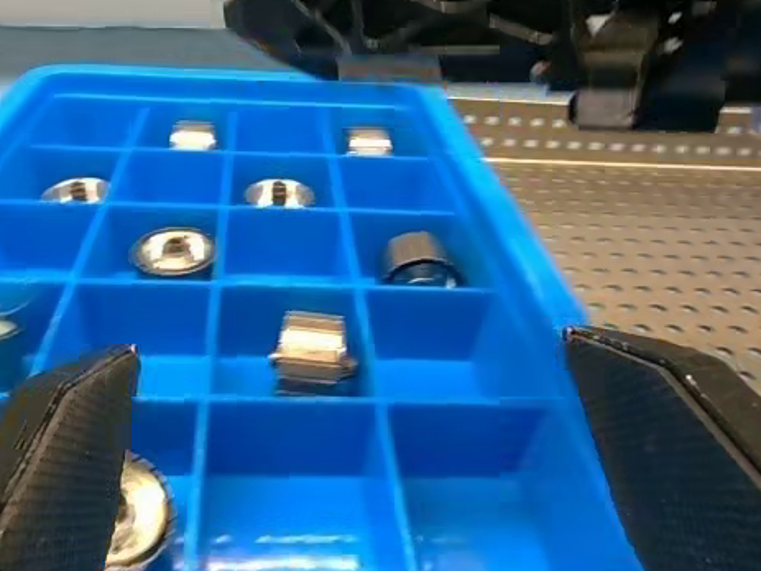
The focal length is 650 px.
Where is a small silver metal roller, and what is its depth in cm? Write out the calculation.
Position in the image: (175, 252)
Edges: (132, 252), (214, 252)
Size in the image = 214 - 132 = 82 px
Real size ≈ 3.5 cm
Distance = focal length · real size / size in the image = 650 · 3.5 / 82 = 27.7 cm
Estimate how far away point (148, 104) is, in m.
0.37
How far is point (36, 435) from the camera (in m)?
0.07
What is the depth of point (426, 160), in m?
0.34
